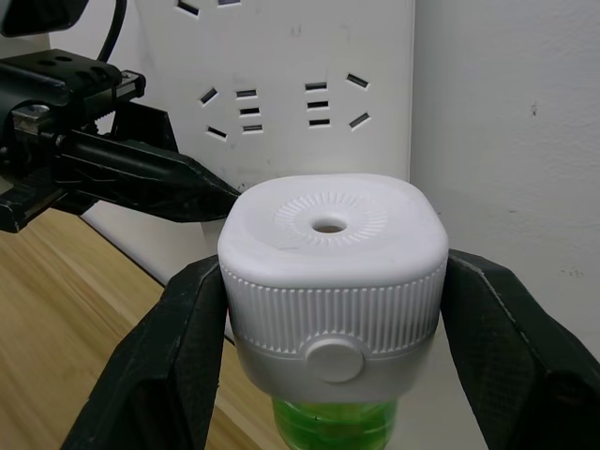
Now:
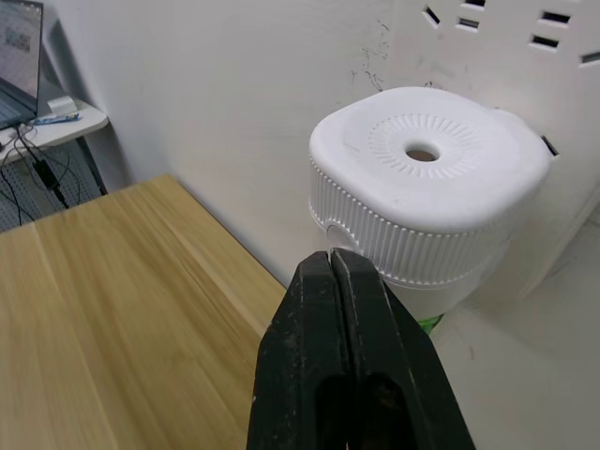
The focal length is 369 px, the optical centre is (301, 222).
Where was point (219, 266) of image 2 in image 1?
[111, 282]
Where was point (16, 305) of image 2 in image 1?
out of view
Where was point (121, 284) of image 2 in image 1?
[3, 315]
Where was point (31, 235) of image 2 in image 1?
out of view
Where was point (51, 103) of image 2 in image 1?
out of view
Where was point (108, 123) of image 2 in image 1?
out of view
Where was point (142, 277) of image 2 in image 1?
[28, 304]
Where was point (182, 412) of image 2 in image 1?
hidden
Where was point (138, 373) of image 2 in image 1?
[29, 400]
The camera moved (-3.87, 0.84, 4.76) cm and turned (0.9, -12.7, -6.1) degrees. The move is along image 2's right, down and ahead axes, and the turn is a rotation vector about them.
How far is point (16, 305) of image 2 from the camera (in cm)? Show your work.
Match in image 1: out of view, so can't triangulate
Depth ≈ 40.3 cm
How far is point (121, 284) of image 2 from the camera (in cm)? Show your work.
Match in image 1: (3, 315)
Lens distortion: too large to triangulate
Depth ≈ 42.0 cm
